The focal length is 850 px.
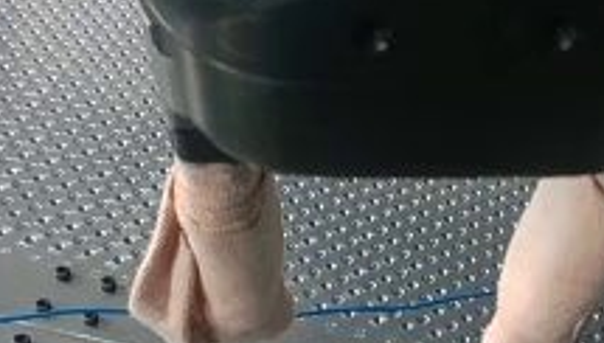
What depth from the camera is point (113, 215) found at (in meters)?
0.613

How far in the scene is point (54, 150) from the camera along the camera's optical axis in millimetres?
658

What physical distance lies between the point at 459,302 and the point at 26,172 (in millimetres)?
325

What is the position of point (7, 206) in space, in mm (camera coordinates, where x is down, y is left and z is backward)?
(25, 204, -606)

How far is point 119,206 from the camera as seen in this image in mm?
620

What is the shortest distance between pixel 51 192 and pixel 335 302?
0.218m

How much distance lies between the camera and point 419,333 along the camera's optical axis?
56.0 centimetres

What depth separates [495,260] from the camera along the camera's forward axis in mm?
626

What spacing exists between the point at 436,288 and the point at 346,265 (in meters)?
0.066

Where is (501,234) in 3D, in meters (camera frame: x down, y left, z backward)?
(0.048, -0.154, -0.649)

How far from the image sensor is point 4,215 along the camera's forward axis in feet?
1.965

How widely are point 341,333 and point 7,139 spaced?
298 millimetres

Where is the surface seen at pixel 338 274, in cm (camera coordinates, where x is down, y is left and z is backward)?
(7.2, -2.6, -59.5)

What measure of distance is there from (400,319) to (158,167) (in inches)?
8.74

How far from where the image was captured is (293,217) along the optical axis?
2.083 ft

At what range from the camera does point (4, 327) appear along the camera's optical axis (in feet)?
1.717

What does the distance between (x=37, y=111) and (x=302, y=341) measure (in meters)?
0.298

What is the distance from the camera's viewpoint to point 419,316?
57.3 cm
